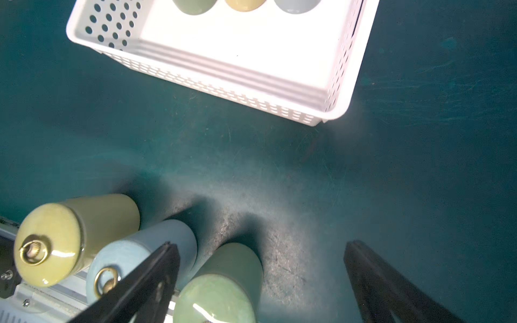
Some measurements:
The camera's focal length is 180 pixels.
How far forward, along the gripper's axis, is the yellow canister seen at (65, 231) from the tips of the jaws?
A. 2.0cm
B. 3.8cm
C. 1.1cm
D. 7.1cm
D

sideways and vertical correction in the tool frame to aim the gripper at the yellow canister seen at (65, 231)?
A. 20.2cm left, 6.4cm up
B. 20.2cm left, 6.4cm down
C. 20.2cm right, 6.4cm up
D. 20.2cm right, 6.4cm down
B

